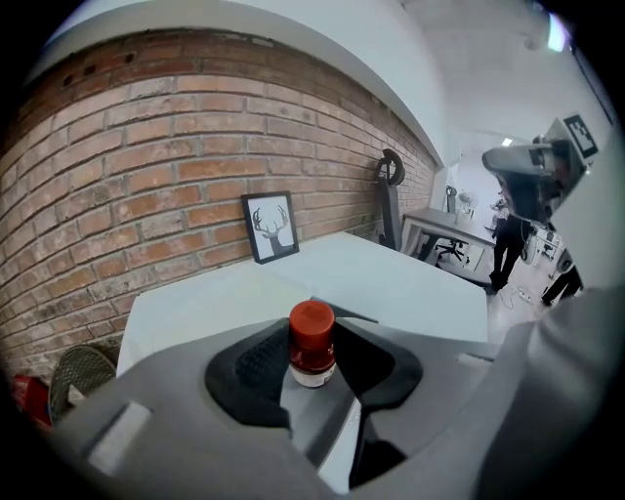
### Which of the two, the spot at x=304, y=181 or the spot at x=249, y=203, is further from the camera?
the spot at x=304, y=181

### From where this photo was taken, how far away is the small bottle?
0.087 m

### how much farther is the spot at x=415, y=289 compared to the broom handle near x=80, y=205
No broom handle in view, so I can't say.

